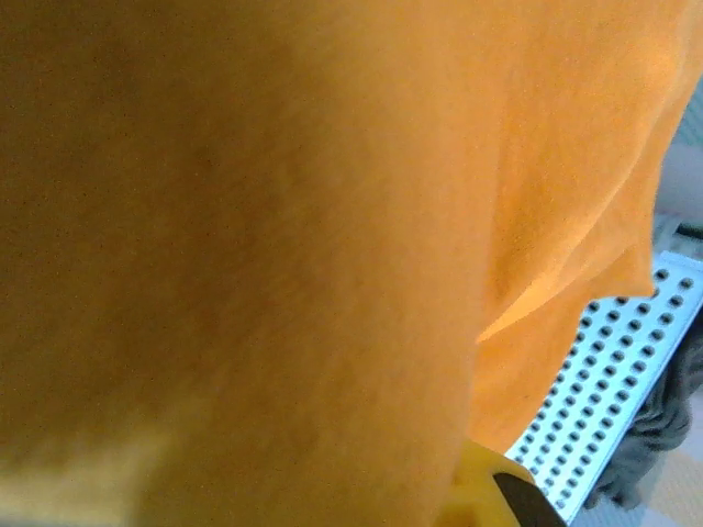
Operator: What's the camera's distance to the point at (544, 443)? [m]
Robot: 0.399 m
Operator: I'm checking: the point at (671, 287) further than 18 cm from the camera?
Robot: Yes
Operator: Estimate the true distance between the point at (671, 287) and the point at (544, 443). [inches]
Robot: 7.1 in
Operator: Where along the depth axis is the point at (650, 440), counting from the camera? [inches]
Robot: 13.2 in
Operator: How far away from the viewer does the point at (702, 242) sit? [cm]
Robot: 33.2 cm
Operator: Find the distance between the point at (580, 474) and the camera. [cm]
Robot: 38.0 cm
